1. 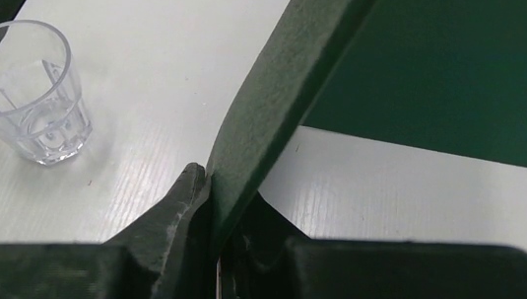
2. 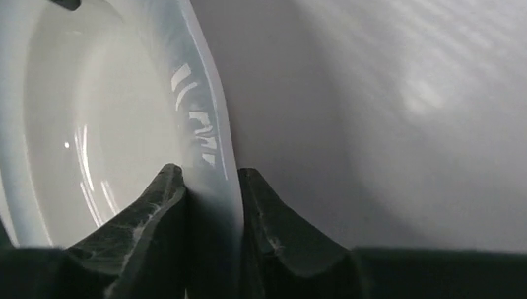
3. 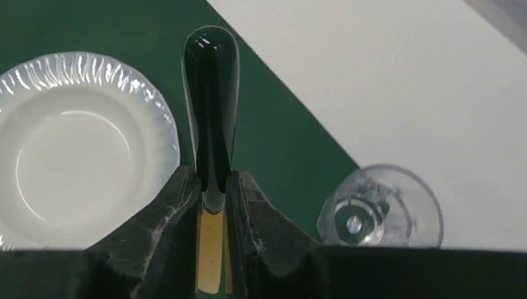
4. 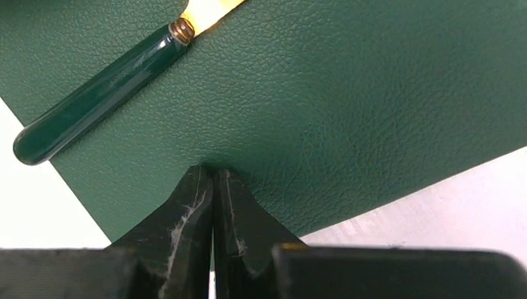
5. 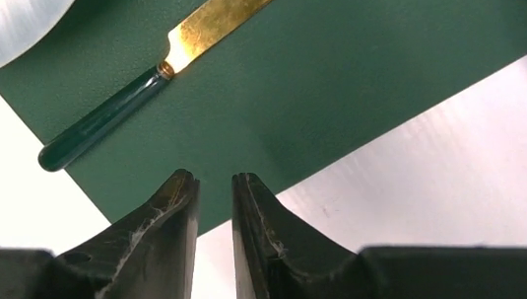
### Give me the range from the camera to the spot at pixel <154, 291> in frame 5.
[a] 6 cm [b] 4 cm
a

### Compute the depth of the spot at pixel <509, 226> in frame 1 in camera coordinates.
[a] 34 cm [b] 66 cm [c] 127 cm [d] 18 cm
a

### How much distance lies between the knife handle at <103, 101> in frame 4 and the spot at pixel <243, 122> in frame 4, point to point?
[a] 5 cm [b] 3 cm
a

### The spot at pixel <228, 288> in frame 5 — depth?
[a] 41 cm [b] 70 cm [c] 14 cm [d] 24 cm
d

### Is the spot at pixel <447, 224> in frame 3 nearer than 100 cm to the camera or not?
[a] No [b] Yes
b

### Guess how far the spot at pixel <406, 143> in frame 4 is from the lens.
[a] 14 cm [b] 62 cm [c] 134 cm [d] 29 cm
a

